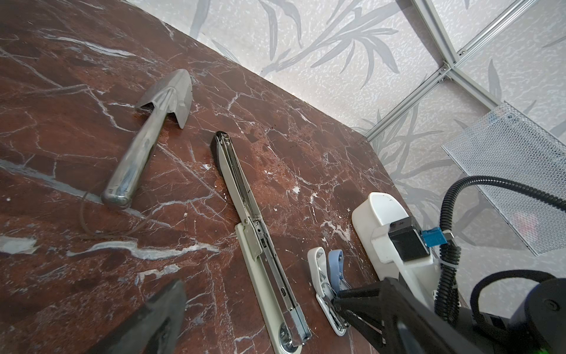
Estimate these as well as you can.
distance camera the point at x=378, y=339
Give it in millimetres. Around 231 millimetres.
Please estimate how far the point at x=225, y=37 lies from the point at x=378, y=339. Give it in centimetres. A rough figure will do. ~65 centimetres
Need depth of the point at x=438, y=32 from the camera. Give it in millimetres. The camera is 623 millimetres from the point at x=438, y=32.
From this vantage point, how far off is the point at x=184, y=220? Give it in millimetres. Close to 231 millimetres.
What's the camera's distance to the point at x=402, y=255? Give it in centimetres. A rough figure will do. The depth is 20 centimetres.
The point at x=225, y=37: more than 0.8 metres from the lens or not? No
